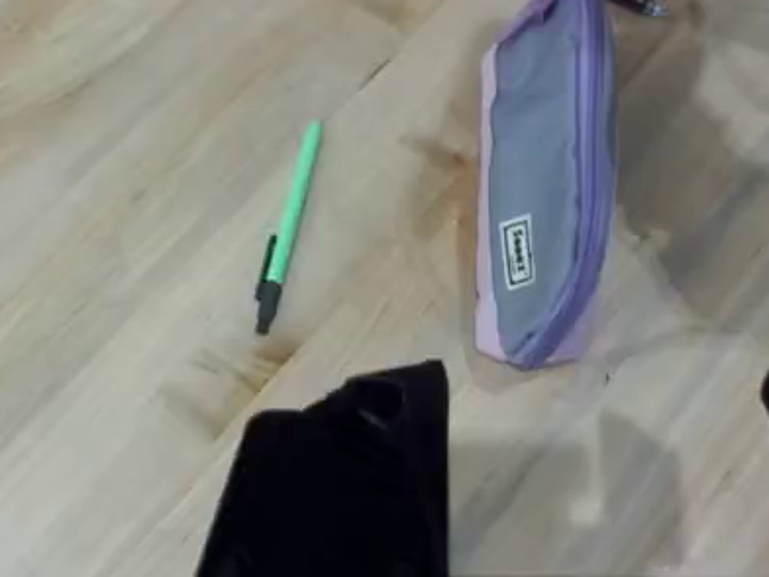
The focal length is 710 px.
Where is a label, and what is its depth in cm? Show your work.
Location: (516, 226)
Edges: (515, 219), (520, 288)
Size in the image = sqrt((520 - 515)^2 + (288 - 219)^2) = 69 px
True size: about 3.9 cm
Depth = focal length * true size / size in the image = 710 * 3.9 / 69 = 40.1 cm
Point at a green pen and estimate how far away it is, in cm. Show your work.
Location: (281, 242)
Edges: (257, 332), (313, 122)
Size in the image = sqrt((313 - 257)^2 + (332 - 122)^2) = 217 px
True size: about 14.4 cm
Depth = focal length * true size / size in the image = 710 * 14.4 / 217 = 47.1 cm
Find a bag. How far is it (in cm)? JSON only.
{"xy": [548, 132], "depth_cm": 38.9}
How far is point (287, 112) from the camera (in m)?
0.47
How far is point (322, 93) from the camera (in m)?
0.48
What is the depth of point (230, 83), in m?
0.48
